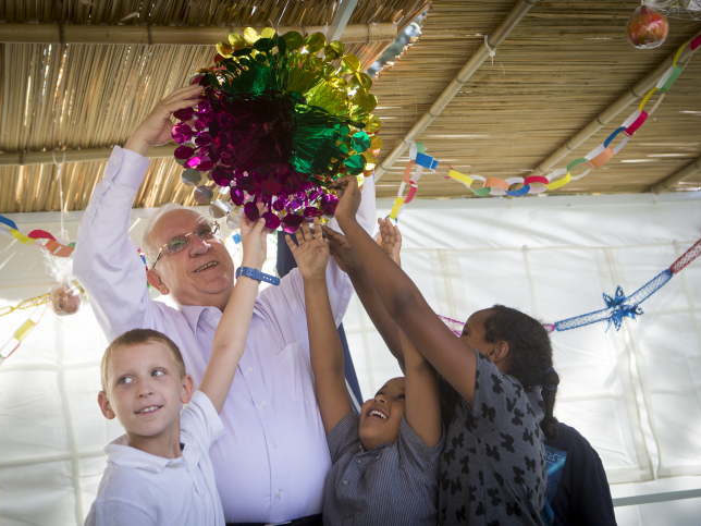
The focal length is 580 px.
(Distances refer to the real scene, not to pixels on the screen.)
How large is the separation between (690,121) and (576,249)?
1266 mm

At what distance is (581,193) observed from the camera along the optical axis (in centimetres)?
503

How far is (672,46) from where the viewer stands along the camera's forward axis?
328 centimetres

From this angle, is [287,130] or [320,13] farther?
[320,13]

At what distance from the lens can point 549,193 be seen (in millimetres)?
5055

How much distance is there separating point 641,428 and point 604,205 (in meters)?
1.85

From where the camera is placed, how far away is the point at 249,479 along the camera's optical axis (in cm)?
148

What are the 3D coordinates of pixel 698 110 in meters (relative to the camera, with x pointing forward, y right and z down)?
(4.03, 2.41, -1.06)

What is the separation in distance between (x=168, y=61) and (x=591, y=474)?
2528 mm

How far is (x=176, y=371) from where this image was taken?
1376mm

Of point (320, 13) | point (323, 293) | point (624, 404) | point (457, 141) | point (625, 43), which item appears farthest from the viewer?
point (624, 404)

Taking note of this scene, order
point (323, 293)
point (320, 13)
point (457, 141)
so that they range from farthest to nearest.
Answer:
point (457, 141)
point (320, 13)
point (323, 293)

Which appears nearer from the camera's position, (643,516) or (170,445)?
(170,445)

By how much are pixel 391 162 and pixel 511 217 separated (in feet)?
4.39

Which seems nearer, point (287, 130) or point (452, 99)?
point (287, 130)

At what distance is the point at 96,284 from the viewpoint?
1.49m

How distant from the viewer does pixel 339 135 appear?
1391 mm

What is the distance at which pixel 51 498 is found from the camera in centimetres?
338

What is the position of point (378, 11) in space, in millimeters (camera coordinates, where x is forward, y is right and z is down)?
(2658, 127, -1149)

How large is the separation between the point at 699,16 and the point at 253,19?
2060mm

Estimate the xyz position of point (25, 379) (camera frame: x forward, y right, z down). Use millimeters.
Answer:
(3484, -1946, 698)

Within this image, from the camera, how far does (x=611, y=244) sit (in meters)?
4.95

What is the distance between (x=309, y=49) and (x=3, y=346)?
302 centimetres
